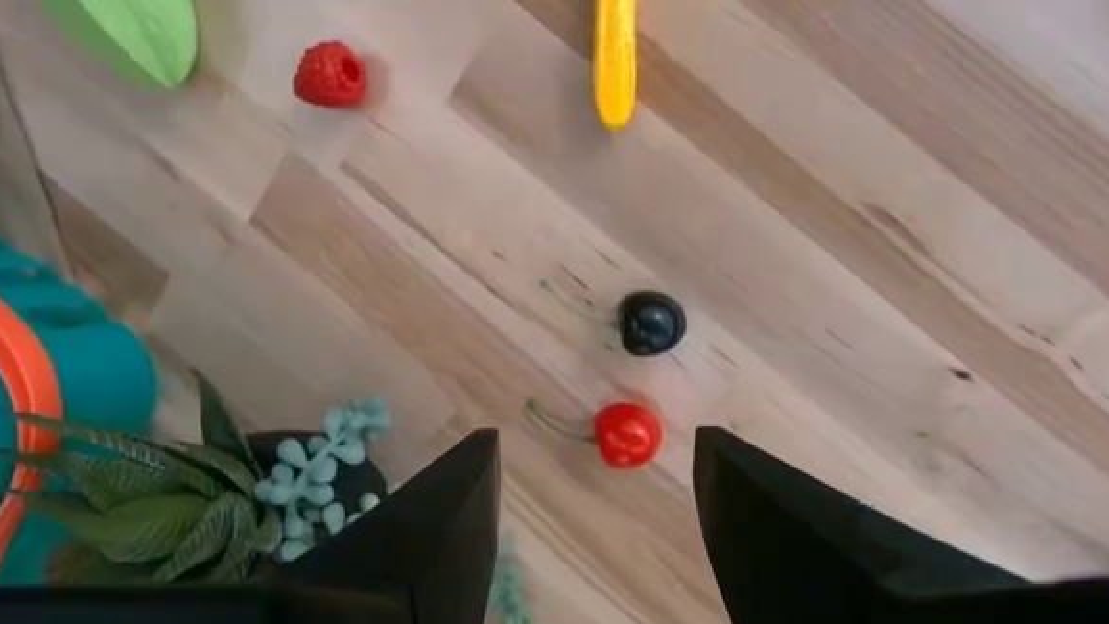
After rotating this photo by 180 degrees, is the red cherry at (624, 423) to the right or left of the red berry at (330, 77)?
left

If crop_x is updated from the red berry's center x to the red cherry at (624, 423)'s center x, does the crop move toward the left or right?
right

